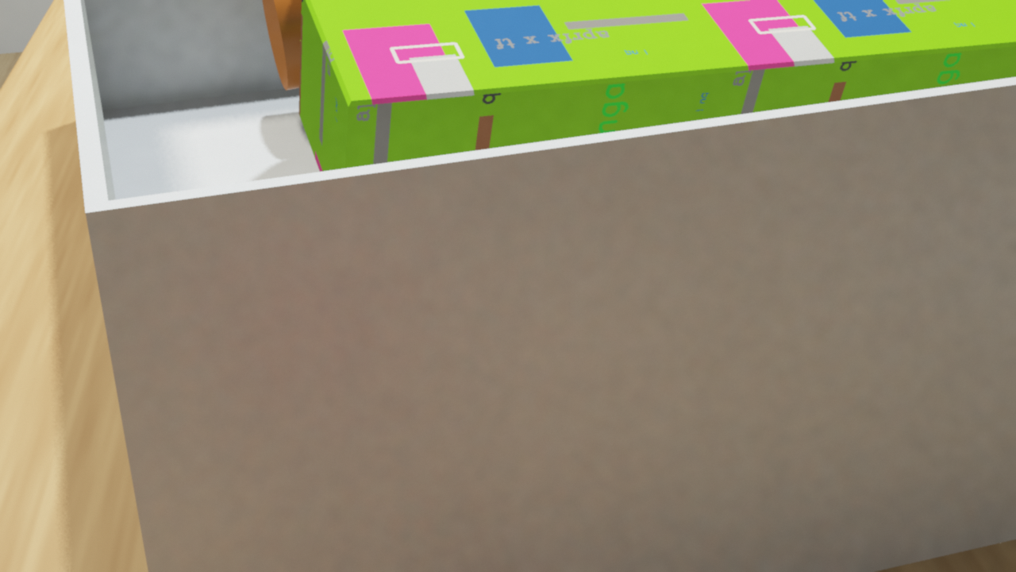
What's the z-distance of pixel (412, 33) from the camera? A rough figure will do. 31 cm
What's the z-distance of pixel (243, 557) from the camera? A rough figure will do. 29 cm
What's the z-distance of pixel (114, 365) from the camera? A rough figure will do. 26 cm
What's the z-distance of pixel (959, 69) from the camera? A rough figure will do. 34 cm
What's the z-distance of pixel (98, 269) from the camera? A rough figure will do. 25 cm
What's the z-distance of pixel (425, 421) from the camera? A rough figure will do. 29 cm
